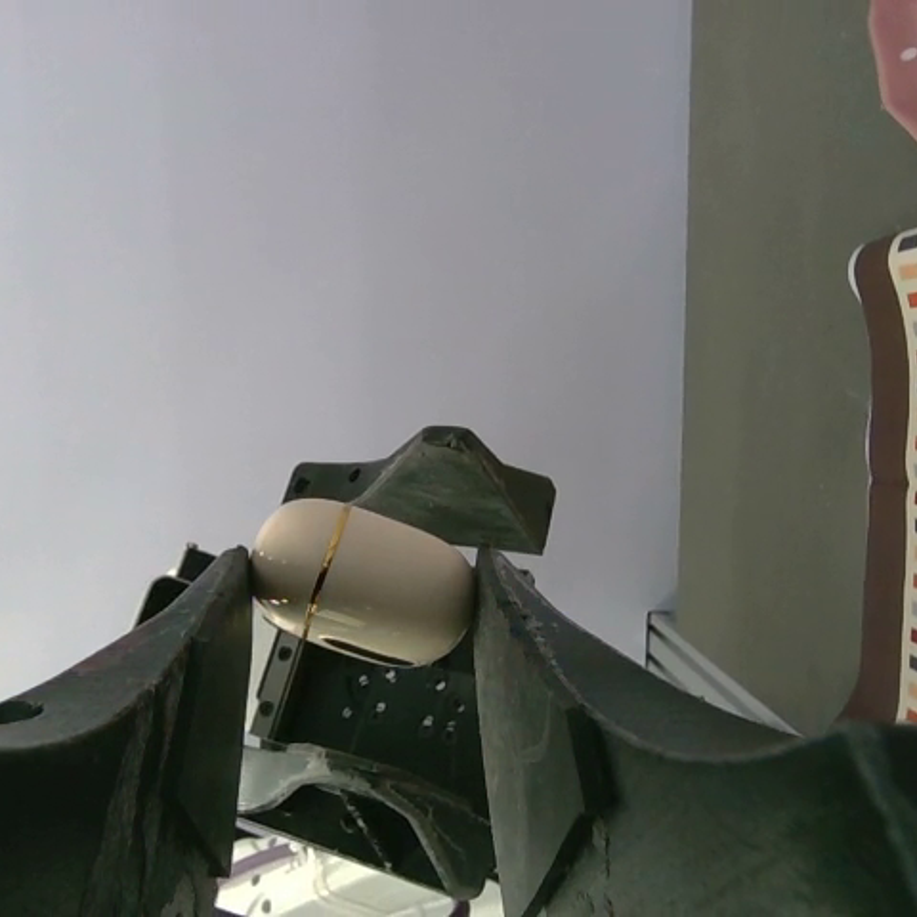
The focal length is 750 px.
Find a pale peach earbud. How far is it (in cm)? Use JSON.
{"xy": [354, 581], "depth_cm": 14.0}
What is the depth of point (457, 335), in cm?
68.9
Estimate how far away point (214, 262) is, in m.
0.678
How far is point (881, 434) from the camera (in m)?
0.397
